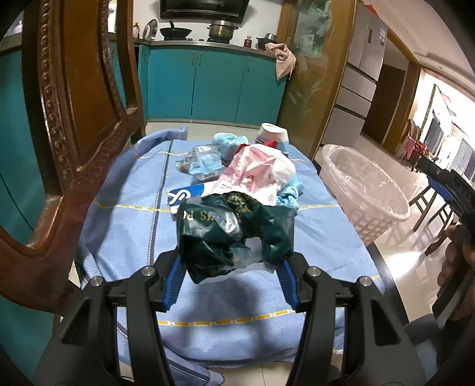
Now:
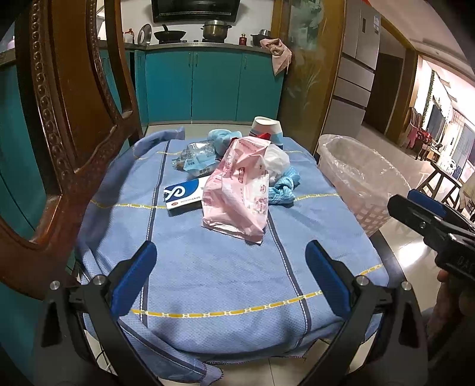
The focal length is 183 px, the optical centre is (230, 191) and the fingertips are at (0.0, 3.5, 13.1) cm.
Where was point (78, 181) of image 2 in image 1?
[80, 180]
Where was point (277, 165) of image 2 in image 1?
[283, 174]
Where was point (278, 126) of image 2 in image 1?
[285, 135]
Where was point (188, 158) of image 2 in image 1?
[194, 161]
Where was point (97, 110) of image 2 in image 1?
[100, 103]
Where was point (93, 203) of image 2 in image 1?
[94, 203]
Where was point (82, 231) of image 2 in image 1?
[83, 233]
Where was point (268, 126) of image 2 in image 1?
[275, 134]
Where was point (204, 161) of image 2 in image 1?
[210, 165]
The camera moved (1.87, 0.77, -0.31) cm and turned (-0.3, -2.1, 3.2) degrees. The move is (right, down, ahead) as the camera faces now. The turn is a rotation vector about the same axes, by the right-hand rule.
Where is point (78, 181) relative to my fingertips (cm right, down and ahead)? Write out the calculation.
Same point in image 1: (80, 180)
Lens distortion: too large to triangulate
Estimated depth: about 15.1 cm
Right of the camera: about -16.8 cm
Down from the camera: about -1.1 cm
Offset = (right, down, depth) - fingertips = (-16.8, -1.1, 15.1) - (0.0, 3.5, 13.1) = (-16.8, -4.6, 2.0) cm
Between the fingers? no
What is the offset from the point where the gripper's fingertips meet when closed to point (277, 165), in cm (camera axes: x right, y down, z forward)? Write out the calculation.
Same point in image 1: (283, 174)
Lens distortion: too large to triangulate
Estimated depth: about 26.8 cm
Right of the camera: about 7.1 cm
Down from the camera: about -3.9 cm
Offset = (right, down, depth) - fingertips = (7.1, -3.9, 26.8) - (0.0, 3.5, 13.1) = (7.1, -7.4, 13.7) cm
Between the fingers? no
